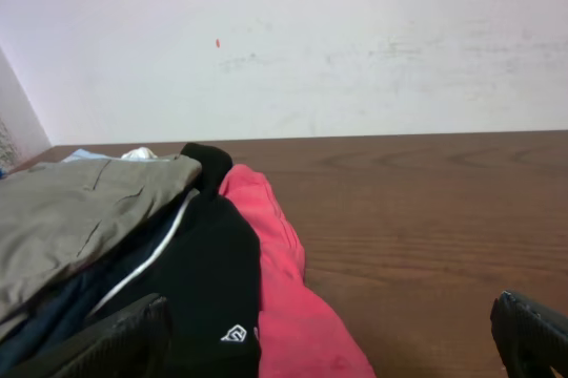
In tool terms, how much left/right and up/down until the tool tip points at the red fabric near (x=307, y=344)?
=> 18 millimetres to the left and 140 millimetres down, then it's aligned.
